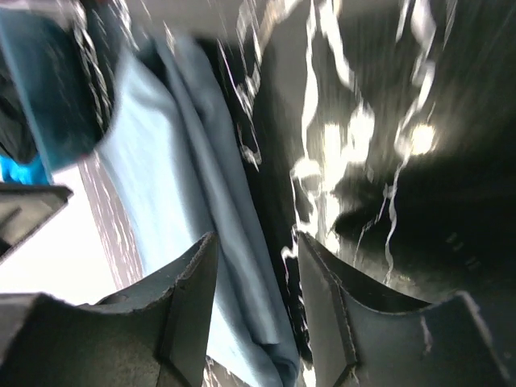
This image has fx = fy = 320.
Only counting the approach direction, the cloth seen at column 169, row 153 is forward of the fingertip plane by 5.2 cm.
The arm's lateral step to align the jaws with the cloth seen at column 169, row 153 is 4.9 cm left.
